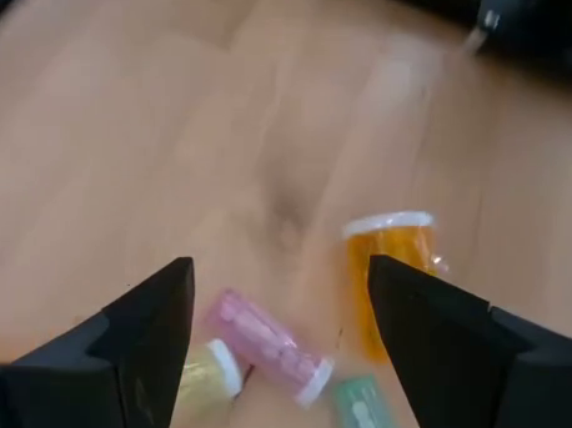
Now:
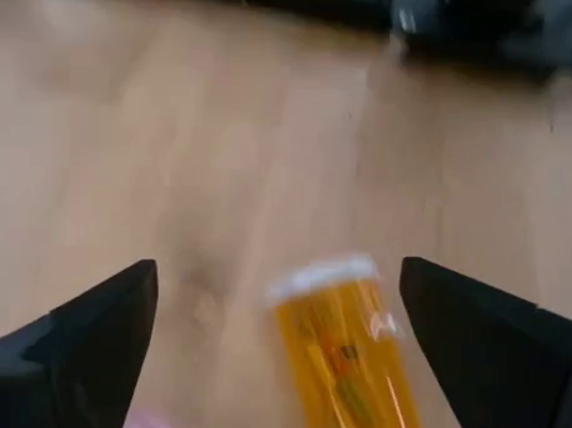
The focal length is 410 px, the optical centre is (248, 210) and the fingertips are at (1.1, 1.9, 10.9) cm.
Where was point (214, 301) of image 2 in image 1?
[295, 230]
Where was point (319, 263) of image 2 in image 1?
[381, 212]
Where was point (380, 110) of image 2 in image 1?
[450, 94]
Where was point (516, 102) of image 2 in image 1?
[569, 108]
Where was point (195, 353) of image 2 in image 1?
[277, 266]
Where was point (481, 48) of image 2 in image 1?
[551, 54]
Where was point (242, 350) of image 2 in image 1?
[314, 269]
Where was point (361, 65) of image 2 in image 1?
[442, 51]
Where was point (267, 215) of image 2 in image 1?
[344, 168]
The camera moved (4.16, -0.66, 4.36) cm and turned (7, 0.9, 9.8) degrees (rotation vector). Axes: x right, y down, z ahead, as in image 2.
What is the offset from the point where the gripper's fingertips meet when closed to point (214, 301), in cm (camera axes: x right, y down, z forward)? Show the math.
Same point in image 1: (295, 230)
Lens distortion: small
With the camera's turn undone = (295, 230) rotated by (-7, -0.9, -9.8) degrees = (296, 273)
Shift in x = 296 − 214 = 82 px
Pixels from centre = 296 − 248 = 48 px
Depth = (focal length × move right − pixels from centre × move ahead) ÷ shift = (410 × 4.16 − 48 × 4.36) ÷ 82 = (1705.6 − 209.28) ÷ 82 = 1496.32 ÷ 82 = 18.2 cm
Right of the camera = (x − centre x) × depth ÷ focal length = (214 − 248) × 18.2 ÷ 410 = -1.5 cm
Down from the camera = (y − centre y) × depth ÷ focal length = (301 − 210) × 18.2 ÷ 410 = 4.0 cm
From the fingertips = (right, down, depth) − fingertips = (-1.5, 4.0, 18.2) − (1.1, 1.9, 10.9) = (-2.6, 2.1, 7.3) cm
Between the fingers? no
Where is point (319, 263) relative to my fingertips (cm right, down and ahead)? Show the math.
Same point in image 1: (381, 212)
Lens distortion: small
With the camera's turn undone = (381, 212) rotated by (-7, -0.9, -9.8) degrees = (377, 240)
Shift in x = 377 − 319 = 58 px
Pixels from centre = 377 − 248 = 129 px
Depth = (focal length × move right − pixels from centre × move ahead) ÷ shift = (410 × 4.16 − 129 × 4.36) ÷ 58 = (1705.6 − 562.44) ÷ 58 = 1143.16 ÷ 58 = 19.7 cm
Right of the camera = (x − centre x) × depth ÷ focal length = (319 − 248) × 19.7 ÷ 410 = 3.4 cm
Down from the camera = (y − centre y) × depth ÷ focal length = (263 − 210) × 19.7 ÷ 410 = 2.5 cm
From the fingertips = (right, down, depth) − fingertips = (3.4, 2.5, 19.7) − (1.1, 1.9, 10.9) = (2.3, 0.6, 8.8) cm
Between the fingers? no
